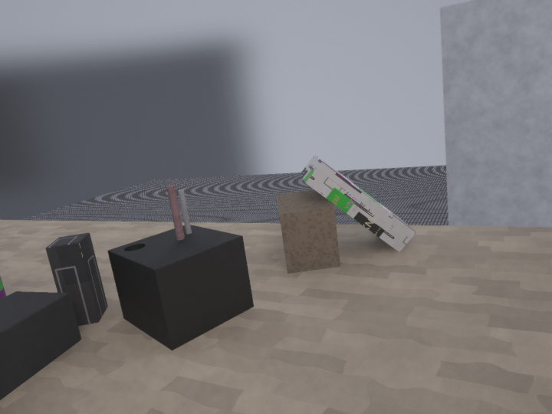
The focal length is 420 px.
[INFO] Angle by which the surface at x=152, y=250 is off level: 0°
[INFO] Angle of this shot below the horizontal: 13°
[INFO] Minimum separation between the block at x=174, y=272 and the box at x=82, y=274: 2 cm
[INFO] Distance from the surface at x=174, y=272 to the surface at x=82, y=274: 10 cm
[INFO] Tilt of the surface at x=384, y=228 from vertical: 0°
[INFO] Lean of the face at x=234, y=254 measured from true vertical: 0°
